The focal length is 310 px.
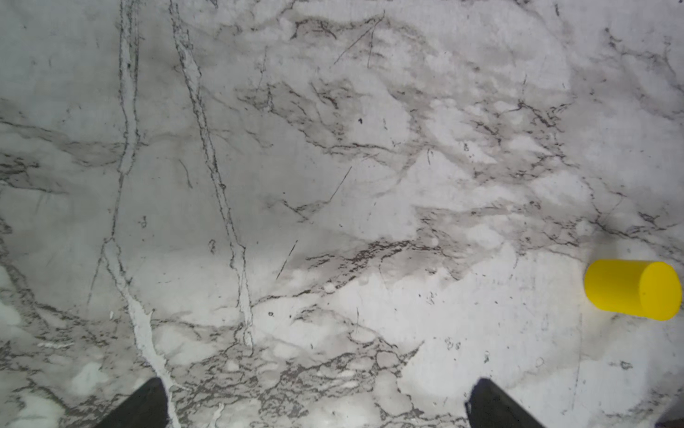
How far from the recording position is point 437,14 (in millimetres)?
199

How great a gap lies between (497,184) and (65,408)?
24.9cm

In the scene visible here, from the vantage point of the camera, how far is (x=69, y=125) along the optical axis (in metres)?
0.140

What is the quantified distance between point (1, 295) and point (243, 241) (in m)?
0.108

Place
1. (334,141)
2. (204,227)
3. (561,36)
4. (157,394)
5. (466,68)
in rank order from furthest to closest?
(561,36) → (466,68) → (334,141) → (204,227) → (157,394)

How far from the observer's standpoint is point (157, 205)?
0.483 ft

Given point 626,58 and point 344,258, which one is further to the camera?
point 626,58

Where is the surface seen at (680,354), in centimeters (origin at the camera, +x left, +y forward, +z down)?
(-22.4, 22.5, 8.7)

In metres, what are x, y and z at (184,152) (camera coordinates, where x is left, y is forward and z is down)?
(0.080, 0.153, -0.029)

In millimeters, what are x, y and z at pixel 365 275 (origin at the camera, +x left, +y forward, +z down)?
(-12, 172, 32)

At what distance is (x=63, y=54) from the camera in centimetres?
14.2

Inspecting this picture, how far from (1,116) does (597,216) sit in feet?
1.104

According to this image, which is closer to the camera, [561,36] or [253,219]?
[253,219]

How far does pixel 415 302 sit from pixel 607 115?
182 millimetres

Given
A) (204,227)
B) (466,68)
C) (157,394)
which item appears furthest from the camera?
(466,68)

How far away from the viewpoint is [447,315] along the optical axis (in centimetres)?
18.3

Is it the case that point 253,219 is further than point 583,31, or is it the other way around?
point 583,31

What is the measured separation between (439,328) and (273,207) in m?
0.112

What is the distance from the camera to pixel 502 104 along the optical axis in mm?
205

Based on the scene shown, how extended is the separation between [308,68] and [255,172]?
0.063 meters

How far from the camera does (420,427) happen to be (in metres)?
0.172

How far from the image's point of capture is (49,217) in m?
0.134

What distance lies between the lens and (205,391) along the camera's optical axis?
0.477ft
